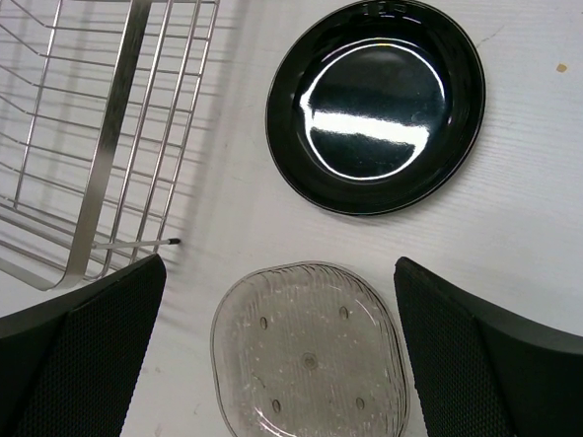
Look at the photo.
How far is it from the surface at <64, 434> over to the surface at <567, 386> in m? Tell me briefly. Looks like 0.099 m.
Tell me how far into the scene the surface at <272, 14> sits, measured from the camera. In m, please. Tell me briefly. Depth: 0.319 m.
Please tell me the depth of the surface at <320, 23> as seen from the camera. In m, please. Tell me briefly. I'd estimate 0.279 m.
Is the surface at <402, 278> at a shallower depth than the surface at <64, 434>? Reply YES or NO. NO
